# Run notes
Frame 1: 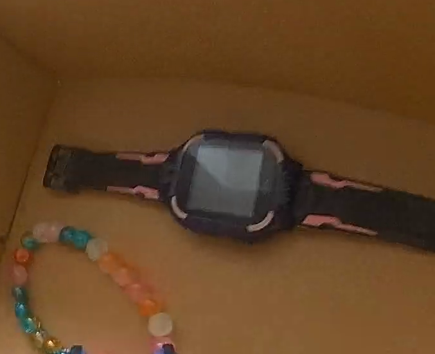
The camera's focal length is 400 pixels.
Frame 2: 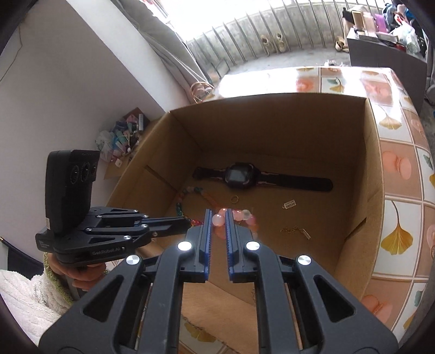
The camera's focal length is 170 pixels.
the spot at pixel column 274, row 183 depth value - 22 cm
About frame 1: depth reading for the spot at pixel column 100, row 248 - 18 cm
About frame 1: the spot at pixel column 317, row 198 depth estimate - 15 cm
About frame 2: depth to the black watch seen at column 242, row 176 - 24 cm
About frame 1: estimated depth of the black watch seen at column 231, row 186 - 15 cm
